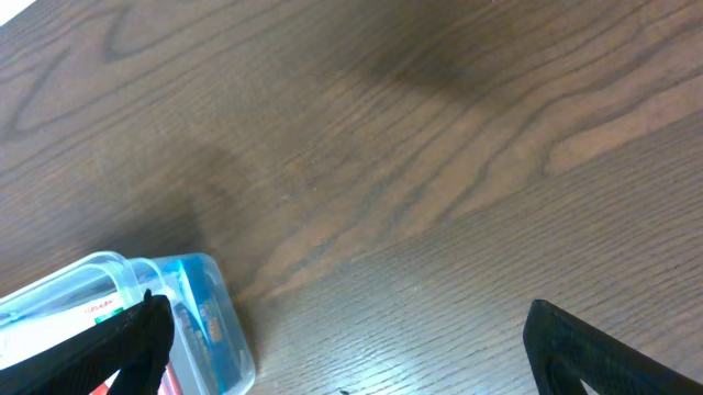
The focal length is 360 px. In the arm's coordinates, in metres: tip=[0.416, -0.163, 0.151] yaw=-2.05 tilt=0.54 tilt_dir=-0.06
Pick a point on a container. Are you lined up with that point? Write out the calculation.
Container: at (99, 285)
Spot straight below the gripper: (402, 259)
Error right in the picture: about -0.180 m
Error up in the picture: about -0.015 m
Picture right, in the arm's axes = (cos(yaw), sin(yaw)) = (cos(-2.05), sin(-2.05)) = (-0.461, -0.887)
Picture up, in the arm's axes = (-sin(yaw), cos(yaw)) = (0.887, -0.461)
Move = error right * picture right + error up * picture up = -0.180 * (-0.461, -0.887) + (-0.015) * (0.887, -0.461) = (0.070, 0.167) m
Target = tip + move = (0.416, -0.163) + (0.070, 0.167) = (0.486, 0.004) m
Distance to move = sqrt(0.070^2 + 0.167^2) = 0.181 m
Lined up (within 0.02 m)? 0.181 >= 0.02, so no
